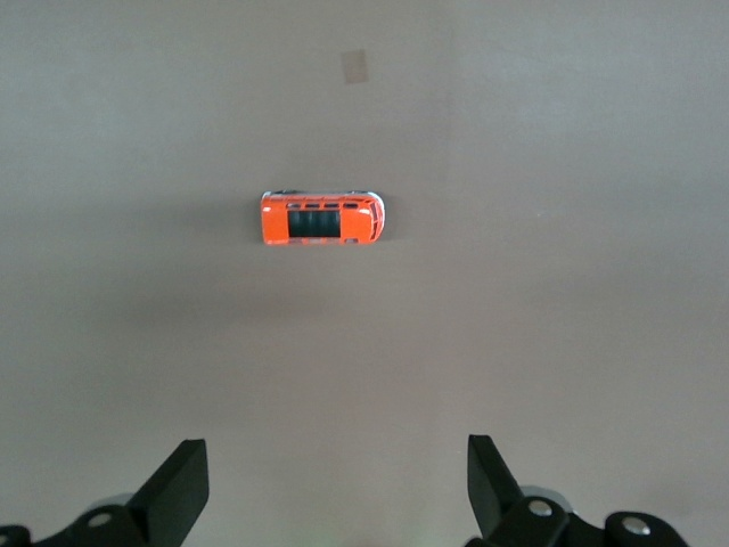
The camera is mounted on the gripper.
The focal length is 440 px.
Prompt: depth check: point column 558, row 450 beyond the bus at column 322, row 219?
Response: Yep

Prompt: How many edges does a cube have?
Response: A cube has 12 edges.

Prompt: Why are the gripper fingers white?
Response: They're black, not white.

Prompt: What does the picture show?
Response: A small orange toy van or bus sits on a plain greyish surface, with two black gripper fingers at the bottom edge.

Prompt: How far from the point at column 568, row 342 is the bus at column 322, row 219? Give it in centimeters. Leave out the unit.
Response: 32.6

